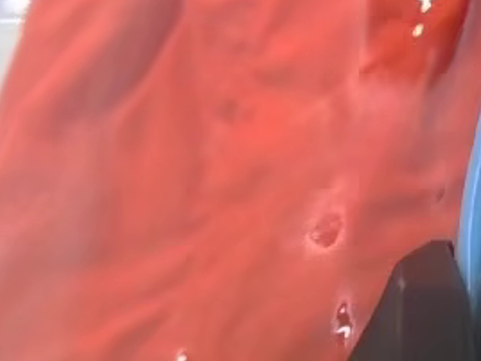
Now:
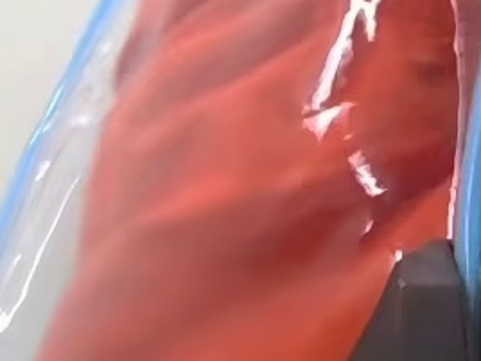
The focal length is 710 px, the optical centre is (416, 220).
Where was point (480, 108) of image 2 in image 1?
moved
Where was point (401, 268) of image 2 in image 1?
on the gripper
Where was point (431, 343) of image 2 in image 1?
on the gripper
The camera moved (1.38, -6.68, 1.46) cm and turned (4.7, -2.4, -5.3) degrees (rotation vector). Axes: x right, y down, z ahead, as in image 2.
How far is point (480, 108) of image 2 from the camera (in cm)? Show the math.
Match in image 1: it moved, so can't triangulate
Depth ≈ 9.2 cm
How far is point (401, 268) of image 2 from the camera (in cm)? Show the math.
Match in image 1: it moves with the camera, so can't triangulate
Depth ≈ 8.0 cm
